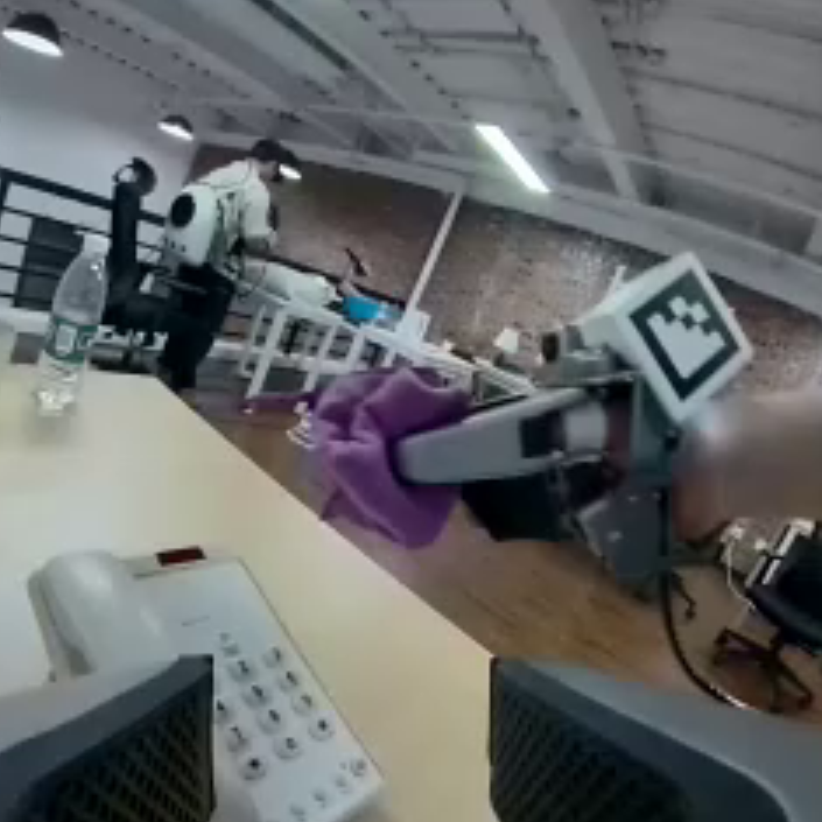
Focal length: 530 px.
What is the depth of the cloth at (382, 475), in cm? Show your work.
Real size ≈ 7.9 cm
Endpoints: (375, 533), (395, 370)
Size in the image = √((395 - 375)² + (533 - 370)²) = 164 px
Depth = focal length · real size / size in the image = 530 · 7.9 / 164 = 25.5 cm
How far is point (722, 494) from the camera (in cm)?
24.0
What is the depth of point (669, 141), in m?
3.366
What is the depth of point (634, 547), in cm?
24.8
